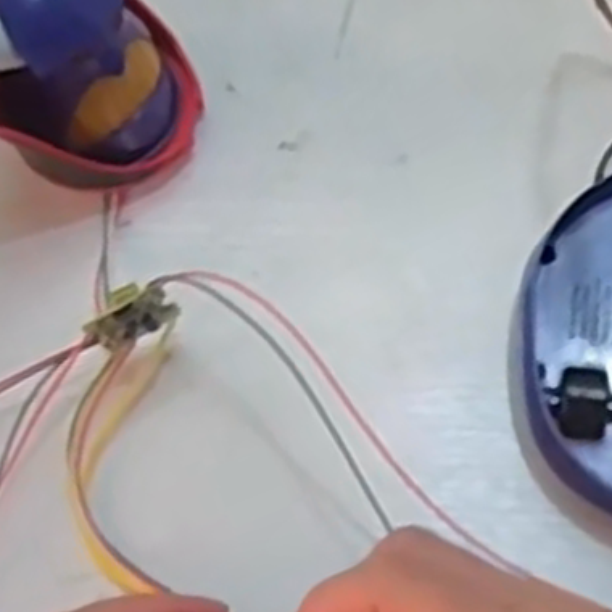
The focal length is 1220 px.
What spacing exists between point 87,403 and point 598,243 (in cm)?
15.9

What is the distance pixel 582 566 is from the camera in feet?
1.12

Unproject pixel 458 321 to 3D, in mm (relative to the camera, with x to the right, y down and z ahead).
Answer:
(47, 5, 378)

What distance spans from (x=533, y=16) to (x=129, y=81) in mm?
142

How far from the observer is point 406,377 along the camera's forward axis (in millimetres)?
370

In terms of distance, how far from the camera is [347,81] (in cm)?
41.4

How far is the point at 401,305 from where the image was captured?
0.38 metres

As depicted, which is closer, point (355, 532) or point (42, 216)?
point (355, 532)

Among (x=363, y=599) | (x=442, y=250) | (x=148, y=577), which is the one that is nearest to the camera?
(x=363, y=599)

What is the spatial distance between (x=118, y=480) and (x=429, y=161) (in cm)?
14.4

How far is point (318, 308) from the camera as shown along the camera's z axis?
0.38 metres

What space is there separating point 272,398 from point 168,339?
0.120 ft

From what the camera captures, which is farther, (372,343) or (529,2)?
(529,2)

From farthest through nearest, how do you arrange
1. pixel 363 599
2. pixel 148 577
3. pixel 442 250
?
pixel 442 250 → pixel 148 577 → pixel 363 599

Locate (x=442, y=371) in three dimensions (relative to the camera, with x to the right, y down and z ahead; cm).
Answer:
(4.1, 2.0, 37.1)

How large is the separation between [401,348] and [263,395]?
1.79 inches

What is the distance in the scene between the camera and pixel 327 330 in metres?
0.38

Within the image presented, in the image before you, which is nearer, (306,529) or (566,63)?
(306,529)

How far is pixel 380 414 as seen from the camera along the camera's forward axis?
364 millimetres

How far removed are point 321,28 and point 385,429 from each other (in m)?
0.15

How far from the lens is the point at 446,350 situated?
0.37 m

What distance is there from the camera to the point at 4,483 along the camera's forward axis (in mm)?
350

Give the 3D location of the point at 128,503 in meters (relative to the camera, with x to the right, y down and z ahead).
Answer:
(-0.052, 0.057, 0.354)
